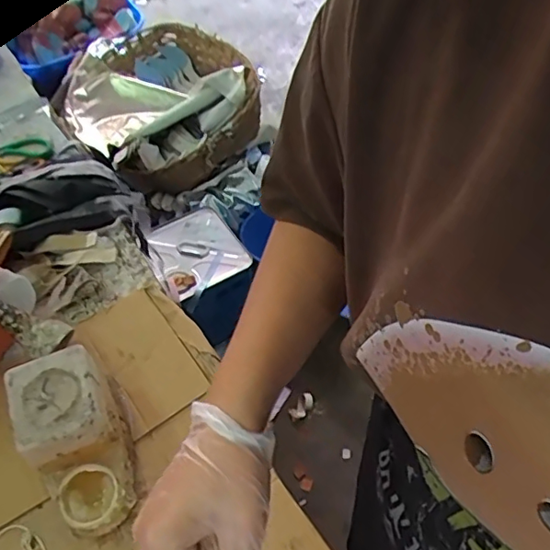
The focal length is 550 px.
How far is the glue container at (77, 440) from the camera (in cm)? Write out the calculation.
Edge pixels: (34, 358), (109, 533)
Real span ≈ 23.5 cm
Span in the image = sqrt((109 - 34)^2 + (533 - 358)^2) = 190 px
Depth = focal length * real span / span in the image = 550 * 23.5 / 190 = 68.0 cm
